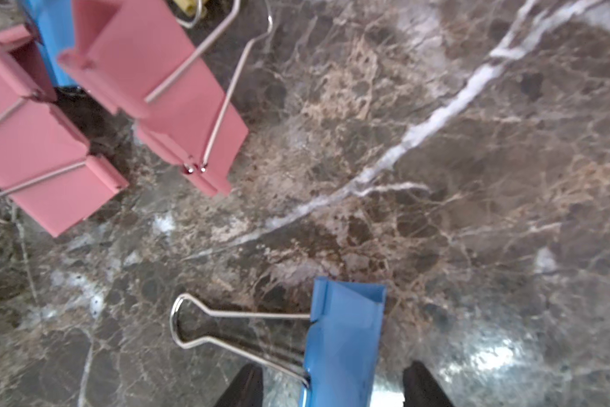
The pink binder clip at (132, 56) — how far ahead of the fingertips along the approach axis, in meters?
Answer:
~0.011 meters
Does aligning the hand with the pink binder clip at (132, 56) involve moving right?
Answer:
No
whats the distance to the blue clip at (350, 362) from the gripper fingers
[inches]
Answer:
~0.3 inches
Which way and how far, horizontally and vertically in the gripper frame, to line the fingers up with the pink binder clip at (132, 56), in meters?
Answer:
0.044 meters left, 0.087 meters up
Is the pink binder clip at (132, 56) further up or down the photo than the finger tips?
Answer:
Up
